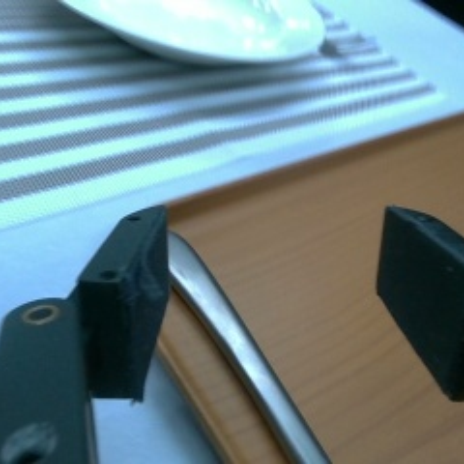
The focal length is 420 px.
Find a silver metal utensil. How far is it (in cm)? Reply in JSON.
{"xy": [196, 285], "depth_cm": 15.9}
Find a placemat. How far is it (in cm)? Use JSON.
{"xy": [4, 118], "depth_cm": 20.4}
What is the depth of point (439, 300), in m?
0.08
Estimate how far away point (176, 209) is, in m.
0.18
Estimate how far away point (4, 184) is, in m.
0.18
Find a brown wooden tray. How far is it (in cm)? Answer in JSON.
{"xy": [281, 231], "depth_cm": 20.1}
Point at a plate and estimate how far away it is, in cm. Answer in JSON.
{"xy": [194, 31], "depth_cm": 31.4}
